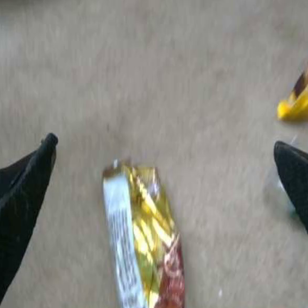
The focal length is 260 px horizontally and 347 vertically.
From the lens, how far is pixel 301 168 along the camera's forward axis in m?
0.10

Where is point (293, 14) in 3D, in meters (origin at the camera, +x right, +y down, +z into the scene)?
(0.299, -0.225, 0.553)

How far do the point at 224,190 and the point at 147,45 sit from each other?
244 mm

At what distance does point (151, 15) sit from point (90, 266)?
0.39 meters

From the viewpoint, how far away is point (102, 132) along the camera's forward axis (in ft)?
1.05

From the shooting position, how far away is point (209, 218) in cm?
26.6

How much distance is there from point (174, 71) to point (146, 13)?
155 mm

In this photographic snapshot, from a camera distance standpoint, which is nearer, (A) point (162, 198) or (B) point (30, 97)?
(A) point (162, 198)

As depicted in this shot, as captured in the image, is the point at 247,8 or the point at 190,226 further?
the point at 247,8

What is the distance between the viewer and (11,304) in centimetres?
20.6

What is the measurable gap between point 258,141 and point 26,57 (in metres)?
0.35

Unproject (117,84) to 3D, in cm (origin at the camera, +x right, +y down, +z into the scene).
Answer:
(-5.5, -7.7, 37.4)

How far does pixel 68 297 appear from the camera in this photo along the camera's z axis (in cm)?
21.3

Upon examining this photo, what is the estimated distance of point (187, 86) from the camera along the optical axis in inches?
15.12

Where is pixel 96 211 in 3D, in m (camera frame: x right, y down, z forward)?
(-0.059, 0.044, 0.259)

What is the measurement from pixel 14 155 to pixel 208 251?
0.753ft

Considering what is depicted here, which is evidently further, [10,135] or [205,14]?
[205,14]

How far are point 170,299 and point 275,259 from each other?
10.8 centimetres

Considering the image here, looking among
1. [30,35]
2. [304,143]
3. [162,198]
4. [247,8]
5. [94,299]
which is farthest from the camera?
[247,8]

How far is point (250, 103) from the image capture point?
0.38 m

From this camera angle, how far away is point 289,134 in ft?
1.14

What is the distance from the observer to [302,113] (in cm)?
35.4

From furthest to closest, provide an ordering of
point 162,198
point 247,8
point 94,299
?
1. point 247,8
2. point 162,198
3. point 94,299
